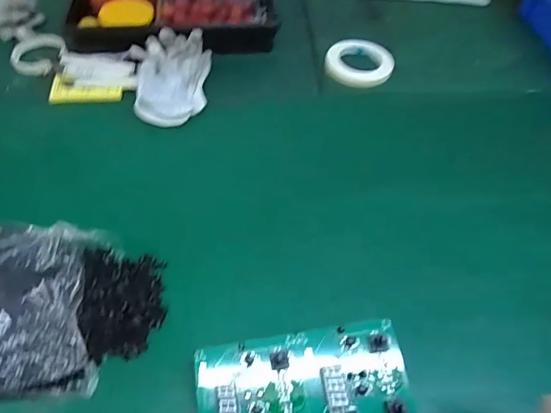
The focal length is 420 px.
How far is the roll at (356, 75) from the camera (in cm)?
74.6
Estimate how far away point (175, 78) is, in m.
0.648
